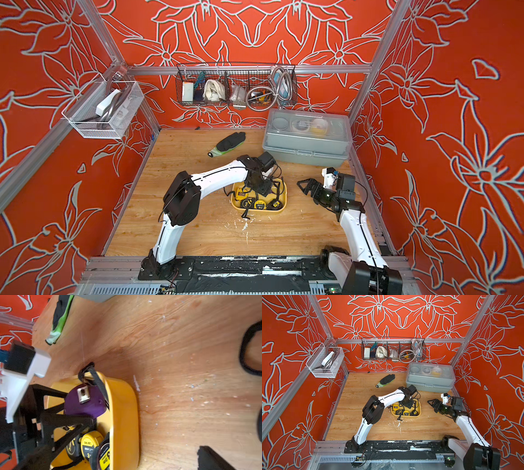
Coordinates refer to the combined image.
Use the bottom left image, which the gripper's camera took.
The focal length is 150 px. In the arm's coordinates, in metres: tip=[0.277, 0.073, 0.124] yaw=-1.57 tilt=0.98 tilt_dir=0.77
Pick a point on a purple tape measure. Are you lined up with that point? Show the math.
Purple tape measure: at (85, 403)
Going straight down, the gripper lands at: (198, 430)
Gap right in the image ≈ -0.151 m
Gap up in the image ≈ 0.025 m
Image right, in the arm's axes = (cos(yaw), sin(yaw)) = (cos(-1.57), sin(-1.57)) = (0.001, -1.000)
Image up, in the arm's axes = (-sin(yaw), cos(yaw)) = (1.000, 0.001)
Move = gap right * image right + gap up * image up = -0.151 * (0.001, -1.000) + 0.025 * (1.000, 0.001) = (0.025, 0.151) m
New position = tip + move = (0.277, 0.073) + (0.025, 0.151) = (0.302, 0.224) m
Length of the move = sqrt(0.025^2 + 0.151^2) = 0.153 m
Lined up (within 0.02 m)? 0.153 >= 0.02, so no
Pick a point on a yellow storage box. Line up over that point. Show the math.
Yellow storage box: at (124, 424)
Going straight down, the gripper lands at: (198, 430)
Gap right in the image ≈ -0.078 m
Gap up in the image ≈ 0.001 m
Image right, in the arm's axes = (cos(yaw), sin(yaw)) = (cos(-1.57), sin(-1.57)) = (0.001, -1.000)
Image up, in the arm's axes = (-sin(yaw), cos(yaw)) = (1.000, 0.001)
Move = gap right * image right + gap up * image up = -0.078 * (0.001, -1.000) + 0.001 * (1.000, 0.001) = (0.001, 0.078) m
New position = tip + move = (0.277, 0.073) + (0.001, 0.078) = (0.278, 0.151) m
Length of the move = sqrt(0.001^2 + 0.078^2) = 0.078 m
Lined up before moving (within 0.02 m)? 0.078 >= 0.02, so no
